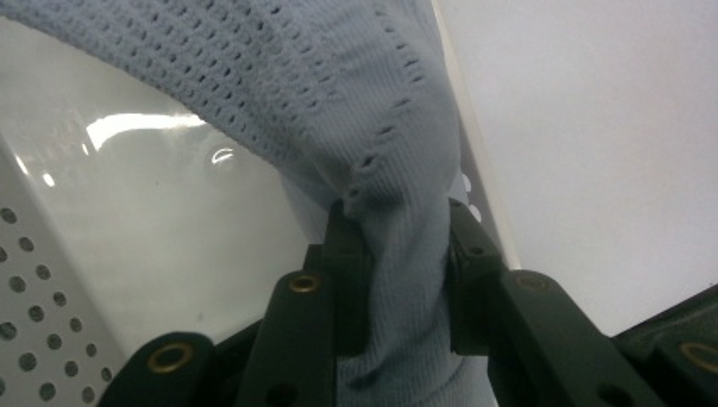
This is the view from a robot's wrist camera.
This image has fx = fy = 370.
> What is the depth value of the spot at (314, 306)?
6.6 cm from the camera.
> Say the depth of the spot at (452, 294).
I'd say 8.3 cm.
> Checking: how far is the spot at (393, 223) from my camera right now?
It's 8.5 cm away.
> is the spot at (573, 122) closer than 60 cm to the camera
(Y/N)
Y
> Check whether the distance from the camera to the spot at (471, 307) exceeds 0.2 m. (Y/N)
N
